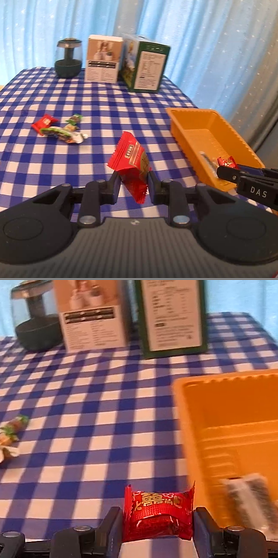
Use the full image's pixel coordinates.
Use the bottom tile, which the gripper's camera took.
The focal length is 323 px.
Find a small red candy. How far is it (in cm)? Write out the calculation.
Position in the image: (159, 515)
Opposite edges: (158, 537), (158, 492)
Size in the image = 537 - 492 = 45 px
Real size ≈ 2.1 cm
Depth = focal length × real size / size in the image = 323 × 2.1 / 45 = 15.1 cm
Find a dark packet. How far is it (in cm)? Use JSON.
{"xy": [251, 499], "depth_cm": 29.3}
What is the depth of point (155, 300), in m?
0.524
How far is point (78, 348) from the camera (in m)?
0.665
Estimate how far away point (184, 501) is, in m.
0.146
